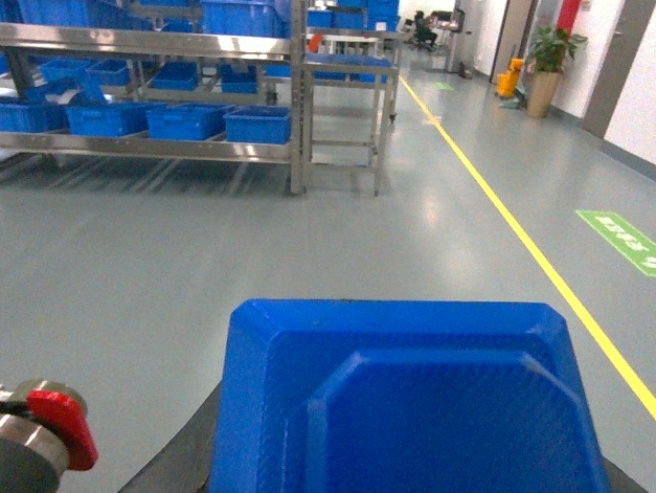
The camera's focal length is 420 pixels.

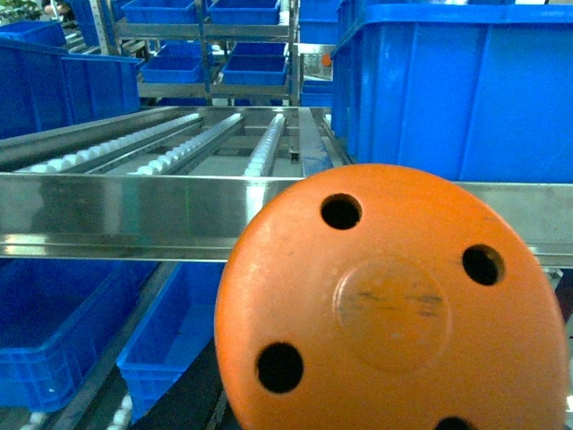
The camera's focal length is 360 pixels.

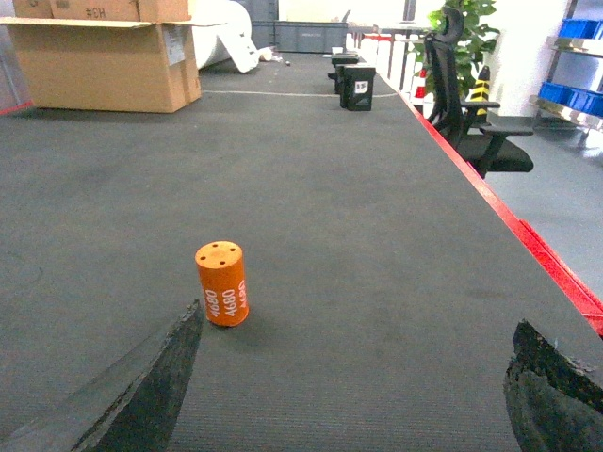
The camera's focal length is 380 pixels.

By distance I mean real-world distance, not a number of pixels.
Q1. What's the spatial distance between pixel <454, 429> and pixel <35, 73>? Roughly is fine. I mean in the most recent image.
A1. 1.4 m

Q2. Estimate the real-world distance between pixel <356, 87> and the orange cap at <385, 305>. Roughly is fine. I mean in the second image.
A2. 0.4 m

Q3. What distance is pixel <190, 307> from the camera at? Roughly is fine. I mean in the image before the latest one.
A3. 1.0 m

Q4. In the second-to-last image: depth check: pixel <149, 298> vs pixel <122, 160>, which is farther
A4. pixel <149, 298>

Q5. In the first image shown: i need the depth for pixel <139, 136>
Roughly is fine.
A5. 2.5 m

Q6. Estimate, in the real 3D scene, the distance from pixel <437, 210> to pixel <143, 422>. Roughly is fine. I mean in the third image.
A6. 0.6 m

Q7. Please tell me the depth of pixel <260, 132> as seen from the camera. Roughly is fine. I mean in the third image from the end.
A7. 2.4 m

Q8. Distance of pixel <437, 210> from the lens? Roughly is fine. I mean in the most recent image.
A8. 0.6 m

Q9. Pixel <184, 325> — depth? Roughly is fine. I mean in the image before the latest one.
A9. 1.0 m

